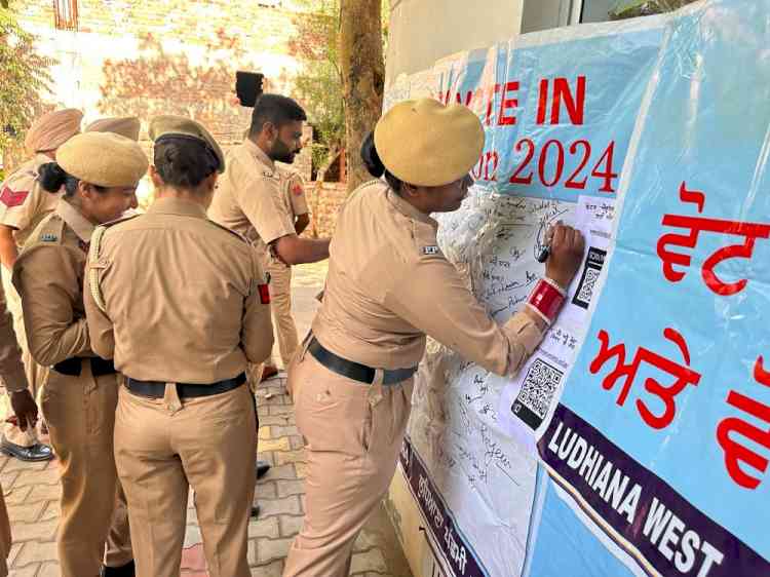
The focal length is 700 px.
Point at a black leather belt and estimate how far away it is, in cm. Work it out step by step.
Position in the image: (184, 387)
Endpoints: (128, 389), (245, 381)
Size in pixels = √((245 − 128)² + (389 − 381)²) = 117 px
Real size ≈ 30.6 cm
Depth = focal length × real size / size in pixels = 700 × 30.6 / 117 = 183.1 cm
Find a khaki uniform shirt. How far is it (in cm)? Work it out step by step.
Position in the image: (407, 294)
Endpoints: (333, 238), (513, 372)
Size in pixels = √((513 − 333)² + (372 − 238)²) = 224 px
Real size ≈ 52.4 cm
Depth = focal length × real size / size in pixels = 700 × 52.4 / 224 = 163.8 cm
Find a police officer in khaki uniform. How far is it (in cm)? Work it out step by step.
Position in the image: (394, 321)
Endpoints: (308, 576), (464, 108)
Size in pixels = √((464 − 308)² + (576 − 108)²) = 493 px
Real size ≈ 121.3 cm
Depth = focal length × real size / size in pixels = 700 × 121.3 / 493 = 172.2 cm
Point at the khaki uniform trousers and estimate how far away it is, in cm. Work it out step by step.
Position in the image: (343, 460)
Endpoints: (324, 575), (353, 382)
Size in pixels = √((353 − 324)² + (575 − 382)²) = 195 px
Real size ≈ 50.9 cm
Depth = focal length × real size / size in pixels = 700 × 50.9 / 195 = 182.7 cm
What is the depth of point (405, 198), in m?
1.713
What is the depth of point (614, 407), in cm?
133.4
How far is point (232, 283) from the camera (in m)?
1.798
